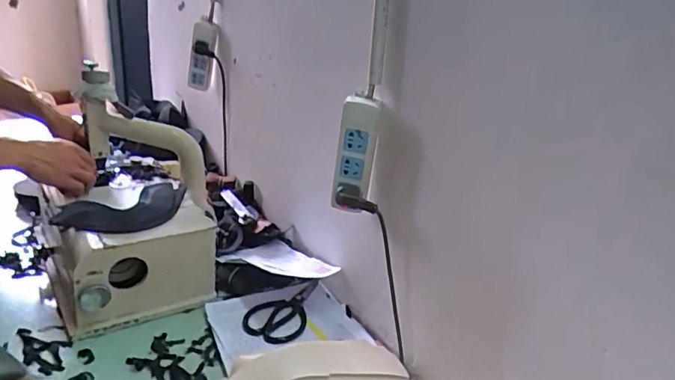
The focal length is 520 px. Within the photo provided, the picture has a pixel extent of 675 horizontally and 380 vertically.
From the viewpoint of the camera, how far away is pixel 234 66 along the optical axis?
114.5cm

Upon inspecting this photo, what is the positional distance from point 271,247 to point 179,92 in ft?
2.183

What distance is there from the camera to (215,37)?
45.20 inches

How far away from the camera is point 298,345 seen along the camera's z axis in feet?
2.491

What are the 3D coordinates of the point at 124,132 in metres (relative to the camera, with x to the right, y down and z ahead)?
(-0.381, -0.104, 0.937)

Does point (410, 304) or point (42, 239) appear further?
point (42, 239)

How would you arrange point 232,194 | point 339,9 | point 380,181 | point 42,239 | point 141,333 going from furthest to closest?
point 232,194 → point 42,239 → point 141,333 → point 380,181 → point 339,9

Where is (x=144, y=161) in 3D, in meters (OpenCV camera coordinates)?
(-0.385, -0.057, 1.042)

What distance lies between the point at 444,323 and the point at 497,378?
0.098 metres

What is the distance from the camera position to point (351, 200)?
737mm

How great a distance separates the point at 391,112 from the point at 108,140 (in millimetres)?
534

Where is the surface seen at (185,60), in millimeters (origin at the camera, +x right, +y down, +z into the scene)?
(-390, -332, 1346)

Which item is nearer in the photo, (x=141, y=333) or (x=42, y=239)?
(x=141, y=333)

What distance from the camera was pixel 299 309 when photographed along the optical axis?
0.882 metres

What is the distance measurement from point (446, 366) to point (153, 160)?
2.244ft

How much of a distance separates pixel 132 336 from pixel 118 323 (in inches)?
1.30

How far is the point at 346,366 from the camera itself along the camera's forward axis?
0.726 meters

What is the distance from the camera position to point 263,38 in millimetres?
966

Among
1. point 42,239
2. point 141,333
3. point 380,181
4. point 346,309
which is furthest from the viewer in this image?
point 42,239

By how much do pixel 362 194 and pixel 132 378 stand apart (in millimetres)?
414

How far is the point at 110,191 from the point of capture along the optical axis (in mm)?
916

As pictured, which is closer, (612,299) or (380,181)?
(612,299)

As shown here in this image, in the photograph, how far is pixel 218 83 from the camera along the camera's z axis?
1240 mm
